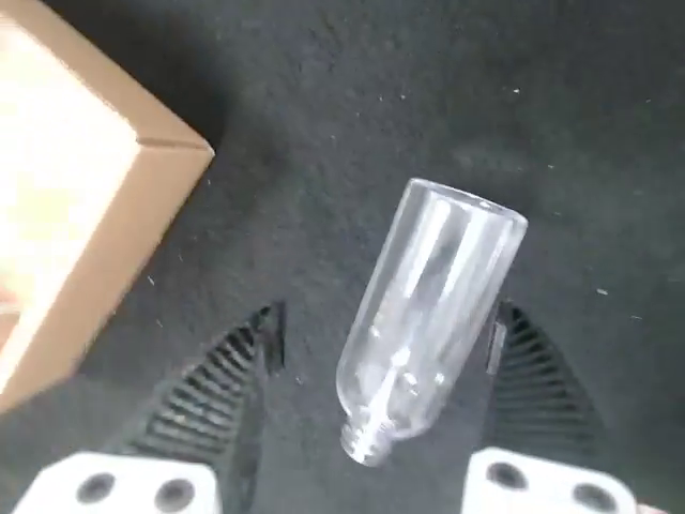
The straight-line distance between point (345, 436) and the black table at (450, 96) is 5.8 inches.
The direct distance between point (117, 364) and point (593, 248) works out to 9.0 inches.
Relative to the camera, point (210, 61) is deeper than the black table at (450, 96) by 1.1 inches.
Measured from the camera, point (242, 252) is 8.6 inches away.
